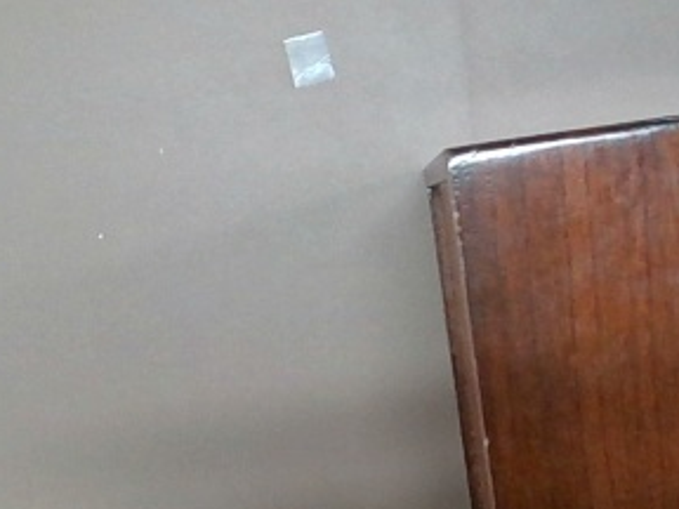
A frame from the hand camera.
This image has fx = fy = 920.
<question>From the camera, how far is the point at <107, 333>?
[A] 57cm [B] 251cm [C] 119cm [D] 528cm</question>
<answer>[A] 57cm</answer>
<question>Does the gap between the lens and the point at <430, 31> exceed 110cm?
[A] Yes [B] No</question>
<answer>[B] No</answer>
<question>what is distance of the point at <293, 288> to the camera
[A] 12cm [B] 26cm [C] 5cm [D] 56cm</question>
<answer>[D] 56cm</answer>
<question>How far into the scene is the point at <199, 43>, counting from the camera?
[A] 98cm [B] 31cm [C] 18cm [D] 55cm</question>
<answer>[D] 55cm</answer>
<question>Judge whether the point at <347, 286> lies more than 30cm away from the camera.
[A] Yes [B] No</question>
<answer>[A] Yes</answer>
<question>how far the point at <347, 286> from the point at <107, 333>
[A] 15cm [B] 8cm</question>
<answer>[A] 15cm</answer>
